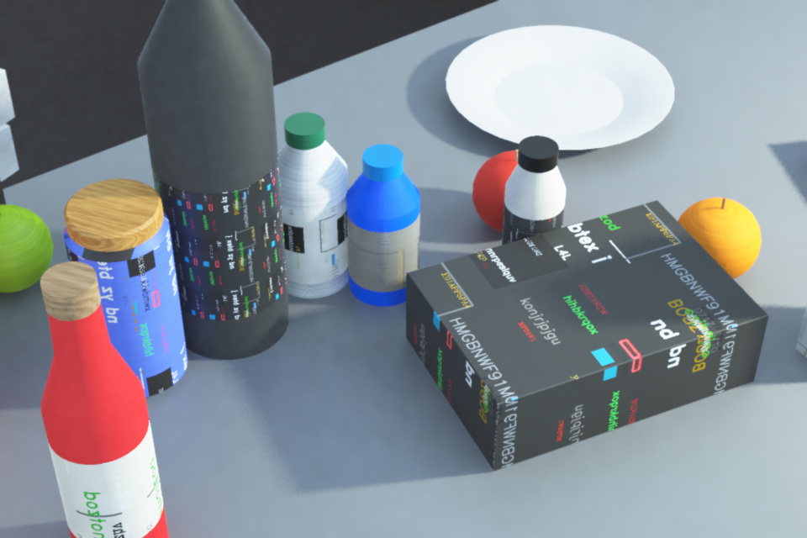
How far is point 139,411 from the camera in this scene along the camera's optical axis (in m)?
0.813

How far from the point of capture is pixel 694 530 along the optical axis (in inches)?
36.25

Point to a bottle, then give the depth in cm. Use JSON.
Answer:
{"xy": [313, 208], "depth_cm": 104.0}

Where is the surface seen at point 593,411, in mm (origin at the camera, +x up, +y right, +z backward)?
(-98, 131, -965)

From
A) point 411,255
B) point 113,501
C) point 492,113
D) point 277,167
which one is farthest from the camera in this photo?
point 492,113

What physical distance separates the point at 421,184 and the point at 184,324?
27.3 cm

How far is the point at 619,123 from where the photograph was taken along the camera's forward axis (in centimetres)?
126.7

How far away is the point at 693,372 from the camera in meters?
0.987

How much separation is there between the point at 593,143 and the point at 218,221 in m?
0.407

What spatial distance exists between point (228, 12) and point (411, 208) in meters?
0.223

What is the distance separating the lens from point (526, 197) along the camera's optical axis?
3.420 ft

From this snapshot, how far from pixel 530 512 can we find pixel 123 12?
212.0 cm

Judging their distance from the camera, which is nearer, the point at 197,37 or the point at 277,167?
the point at 197,37

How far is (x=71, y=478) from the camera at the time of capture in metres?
0.823

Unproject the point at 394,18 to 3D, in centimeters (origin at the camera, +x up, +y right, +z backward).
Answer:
(50.4, -1.8, -281.5)

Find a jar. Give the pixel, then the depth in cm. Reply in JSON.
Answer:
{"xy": [131, 275], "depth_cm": 93.2}

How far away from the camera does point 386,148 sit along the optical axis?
40.84 inches

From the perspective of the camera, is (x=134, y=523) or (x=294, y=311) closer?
(x=134, y=523)

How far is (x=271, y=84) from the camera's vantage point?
935 mm
